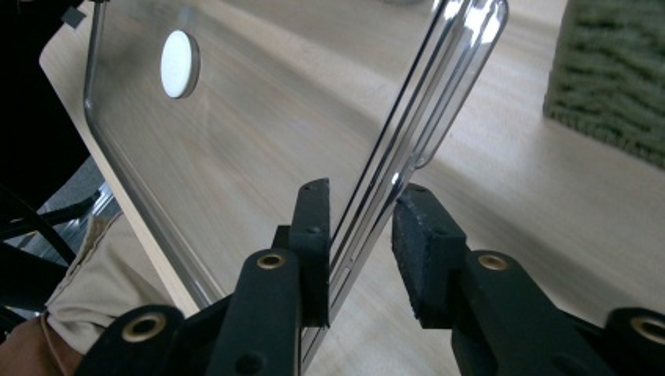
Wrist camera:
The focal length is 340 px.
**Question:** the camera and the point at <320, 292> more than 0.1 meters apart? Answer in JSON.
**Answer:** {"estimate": false}

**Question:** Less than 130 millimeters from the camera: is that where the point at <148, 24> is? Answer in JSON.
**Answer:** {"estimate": false}

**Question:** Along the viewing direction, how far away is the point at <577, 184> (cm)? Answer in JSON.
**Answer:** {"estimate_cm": 13.4}

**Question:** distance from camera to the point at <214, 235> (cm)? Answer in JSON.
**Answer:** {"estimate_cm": 19.6}

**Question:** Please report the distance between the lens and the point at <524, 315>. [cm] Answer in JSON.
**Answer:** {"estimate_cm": 5.6}

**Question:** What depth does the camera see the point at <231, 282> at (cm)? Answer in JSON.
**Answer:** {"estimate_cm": 18.1}

